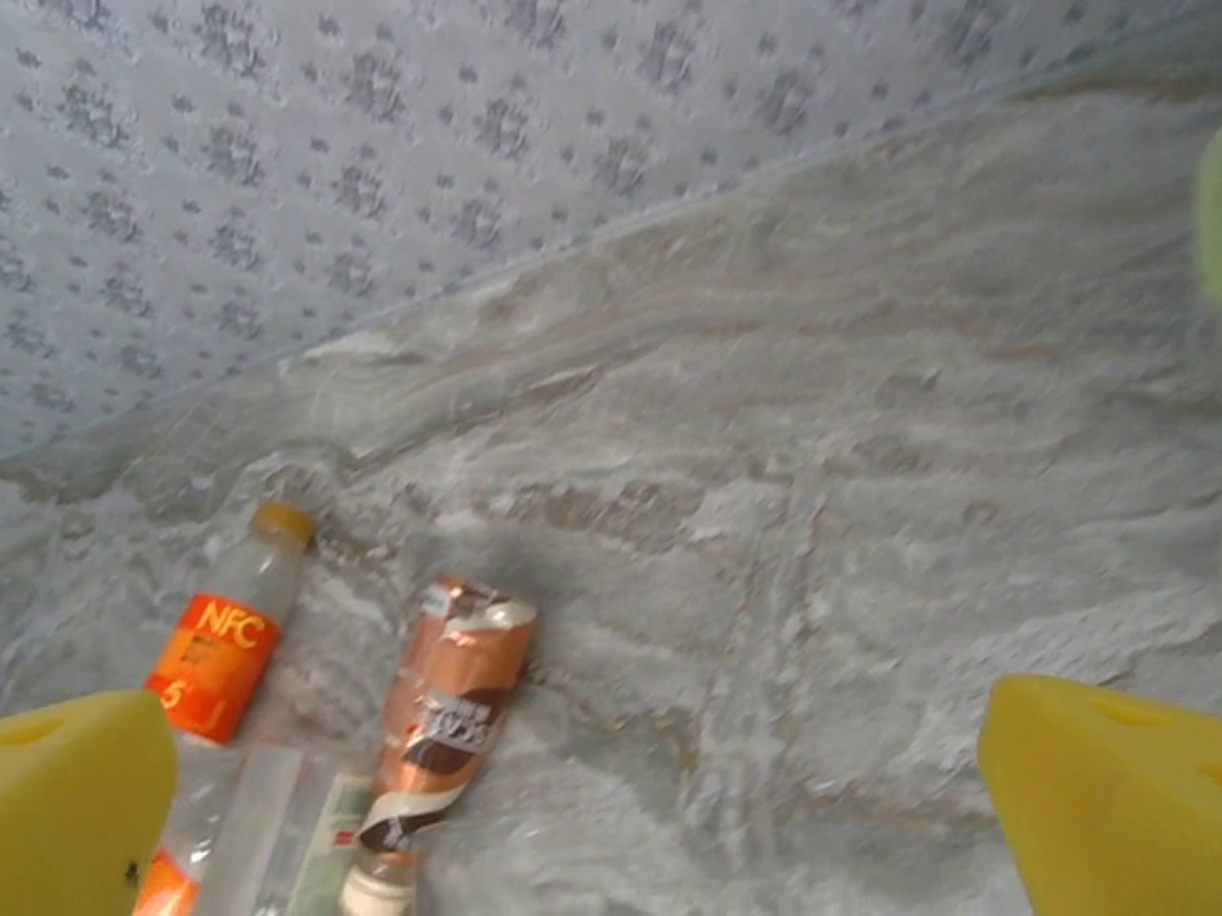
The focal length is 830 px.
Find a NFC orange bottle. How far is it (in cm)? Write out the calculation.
Location: (218, 653)
Endpoints: (180, 731), (288, 502)
Size in pixels = √((288 - 180)² + (731 - 502)²) = 253 px
True size ≈ 14.9 cm
Depth = focal length × true size / size in pixels = 830 × 14.9 / 253 = 48.9 cm
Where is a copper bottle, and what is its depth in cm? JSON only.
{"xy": [444, 718], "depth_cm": 39.4}
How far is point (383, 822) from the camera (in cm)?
39.3
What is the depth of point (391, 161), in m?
0.565
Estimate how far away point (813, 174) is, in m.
0.541
